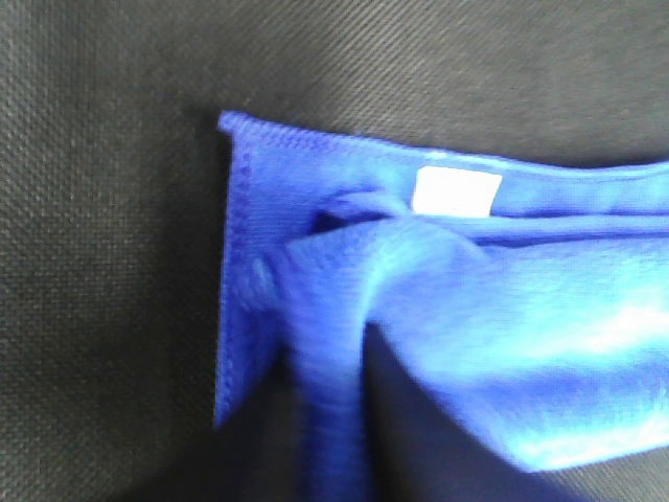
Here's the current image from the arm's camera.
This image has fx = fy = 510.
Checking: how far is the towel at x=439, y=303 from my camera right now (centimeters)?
13.9cm

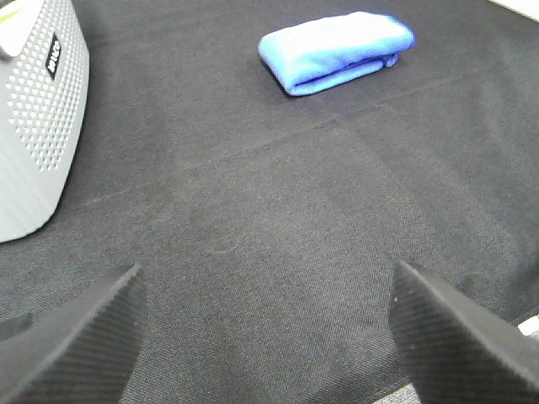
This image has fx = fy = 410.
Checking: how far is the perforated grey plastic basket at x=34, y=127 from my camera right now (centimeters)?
38.7cm

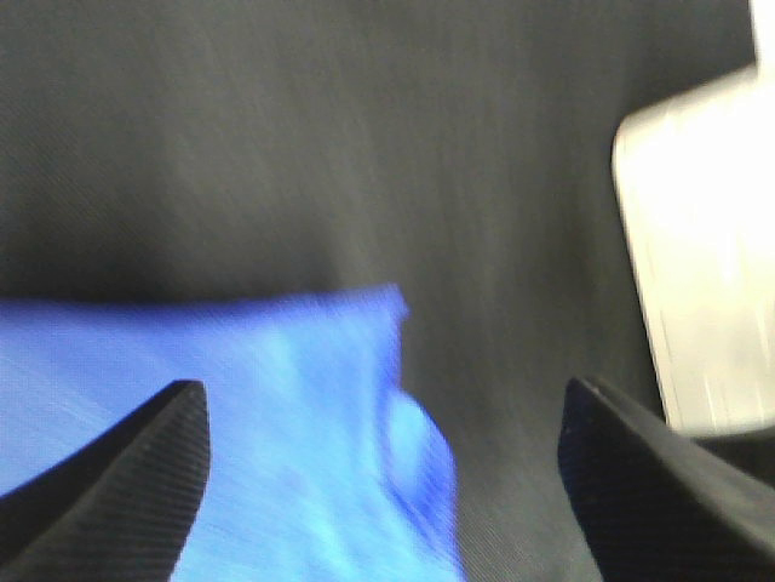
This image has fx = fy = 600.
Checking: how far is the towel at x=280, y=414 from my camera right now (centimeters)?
24.6cm

